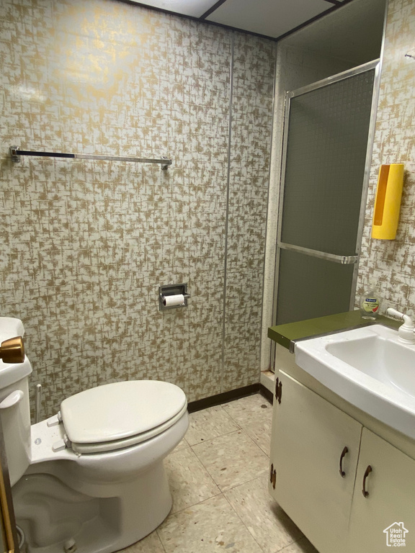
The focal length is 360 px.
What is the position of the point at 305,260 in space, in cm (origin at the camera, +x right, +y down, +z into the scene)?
(53, -9, 195)

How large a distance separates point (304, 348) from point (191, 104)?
1.31 m

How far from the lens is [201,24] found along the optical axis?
5.65ft

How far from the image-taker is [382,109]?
4.68ft

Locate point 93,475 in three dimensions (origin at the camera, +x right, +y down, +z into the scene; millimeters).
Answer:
(-377, 658, 1194)

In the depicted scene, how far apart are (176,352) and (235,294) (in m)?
0.47

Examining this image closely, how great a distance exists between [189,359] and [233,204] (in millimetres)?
906

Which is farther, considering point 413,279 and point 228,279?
point 228,279

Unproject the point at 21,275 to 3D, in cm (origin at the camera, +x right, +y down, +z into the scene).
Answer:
(-81, 0, 157)

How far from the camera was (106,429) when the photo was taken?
123cm

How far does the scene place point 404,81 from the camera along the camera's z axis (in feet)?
4.37

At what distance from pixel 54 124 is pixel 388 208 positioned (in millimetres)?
1378

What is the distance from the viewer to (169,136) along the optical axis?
1763 mm

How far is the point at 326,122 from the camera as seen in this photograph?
1759 mm

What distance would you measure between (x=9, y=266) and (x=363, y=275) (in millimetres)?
1522

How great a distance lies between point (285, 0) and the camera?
1.50 m

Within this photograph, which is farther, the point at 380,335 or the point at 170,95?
the point at 170,95

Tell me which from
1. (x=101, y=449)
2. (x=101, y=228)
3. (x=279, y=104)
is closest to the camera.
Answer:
(x=101, y=449)

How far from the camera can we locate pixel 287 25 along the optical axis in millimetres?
1745

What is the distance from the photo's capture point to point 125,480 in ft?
4.14

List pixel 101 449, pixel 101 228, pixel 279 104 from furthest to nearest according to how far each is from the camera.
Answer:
pixel 279 104 → pixel 101 228 → pixel 101 449

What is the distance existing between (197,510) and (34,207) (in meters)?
1.45
